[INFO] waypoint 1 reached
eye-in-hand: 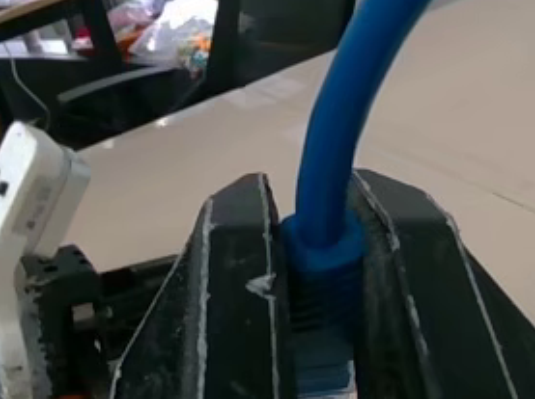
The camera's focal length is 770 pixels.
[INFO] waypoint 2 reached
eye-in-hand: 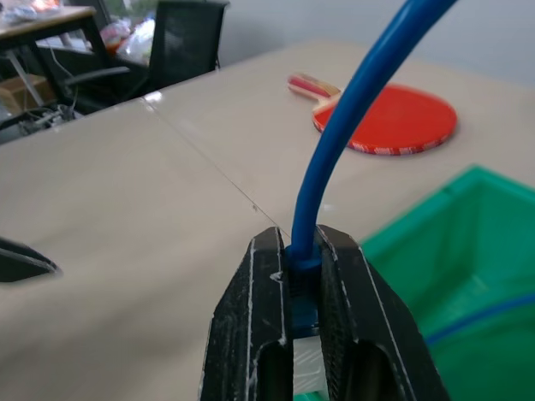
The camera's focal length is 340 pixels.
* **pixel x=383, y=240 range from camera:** 176 mm
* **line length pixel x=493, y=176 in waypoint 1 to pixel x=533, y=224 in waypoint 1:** 62 mm
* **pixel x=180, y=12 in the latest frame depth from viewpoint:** 960 mm
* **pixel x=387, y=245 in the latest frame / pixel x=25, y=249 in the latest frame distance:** 178 mm
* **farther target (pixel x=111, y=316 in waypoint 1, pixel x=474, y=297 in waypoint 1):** pixel x=111, y=316 in waypoint 1
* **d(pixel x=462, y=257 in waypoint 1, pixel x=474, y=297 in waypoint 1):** 6 mm
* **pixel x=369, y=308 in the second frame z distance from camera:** 62 mm
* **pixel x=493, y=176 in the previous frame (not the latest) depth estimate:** 429 mm
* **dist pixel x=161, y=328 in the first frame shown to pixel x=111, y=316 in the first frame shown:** 223 mm
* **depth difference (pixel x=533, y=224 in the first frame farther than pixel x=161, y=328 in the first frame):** 301 mm
